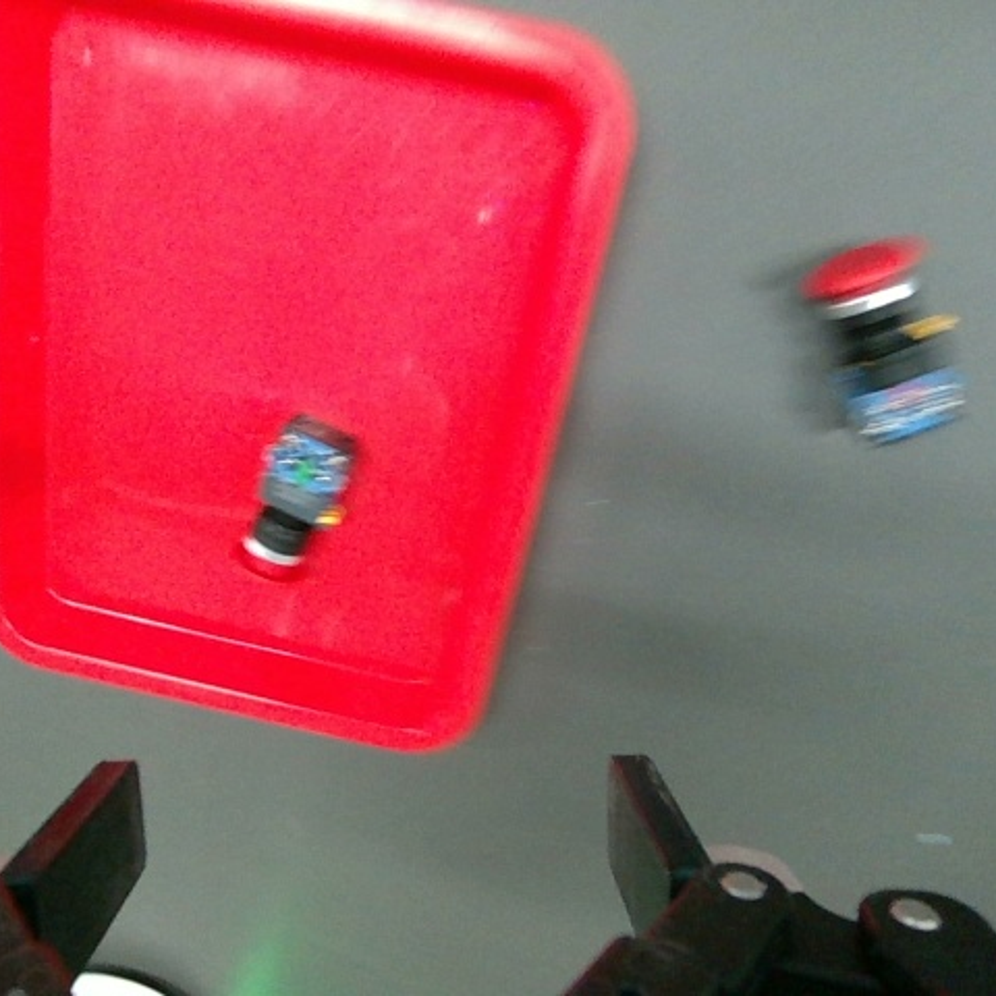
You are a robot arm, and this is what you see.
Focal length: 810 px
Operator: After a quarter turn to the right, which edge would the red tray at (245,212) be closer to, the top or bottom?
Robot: Top.
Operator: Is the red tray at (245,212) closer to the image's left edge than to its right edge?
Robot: Yes.
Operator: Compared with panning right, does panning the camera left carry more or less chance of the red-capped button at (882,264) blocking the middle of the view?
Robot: Less.
